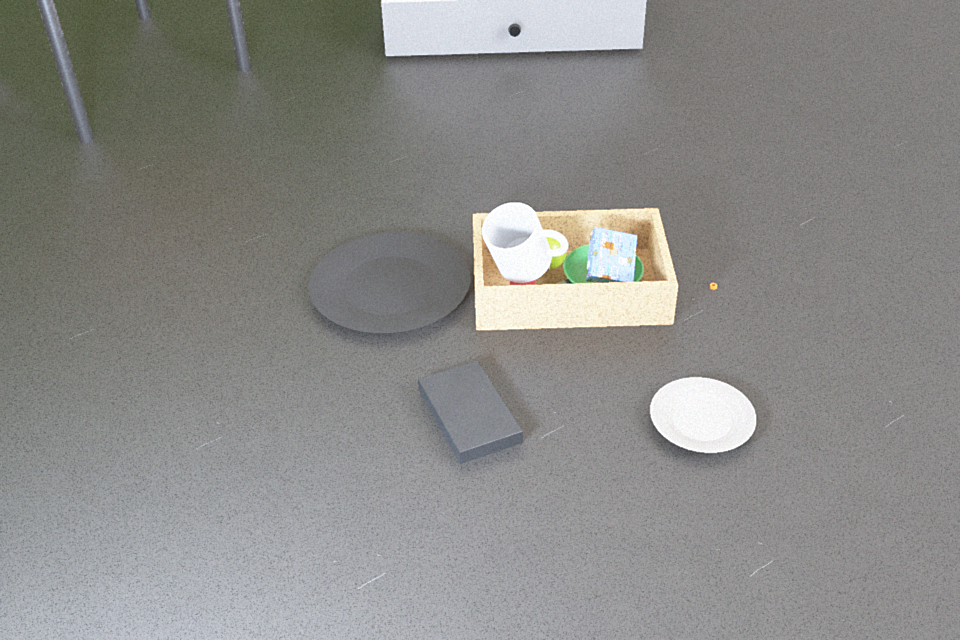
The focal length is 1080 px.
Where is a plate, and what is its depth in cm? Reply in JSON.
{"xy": [389, 282], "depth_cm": 172.7}
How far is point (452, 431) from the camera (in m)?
1.449
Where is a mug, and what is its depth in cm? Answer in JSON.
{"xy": [513, 233], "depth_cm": 167.4}
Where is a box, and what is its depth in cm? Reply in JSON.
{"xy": [611, 256], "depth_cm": 165.9}
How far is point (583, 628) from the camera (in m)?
1.243
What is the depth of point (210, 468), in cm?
144.0
